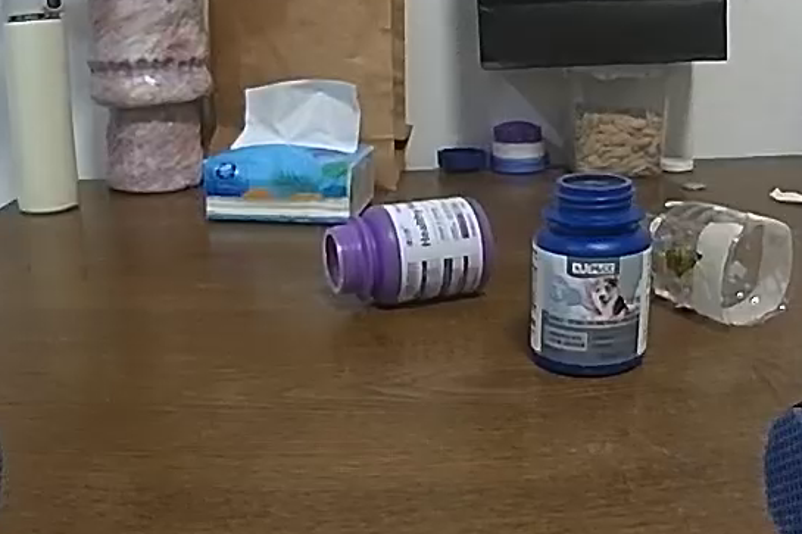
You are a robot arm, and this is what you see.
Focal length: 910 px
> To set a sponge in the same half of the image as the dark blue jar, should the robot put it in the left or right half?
Right.
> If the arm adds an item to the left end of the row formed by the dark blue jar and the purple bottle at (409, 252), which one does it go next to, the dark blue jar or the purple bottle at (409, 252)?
The purple bottle.
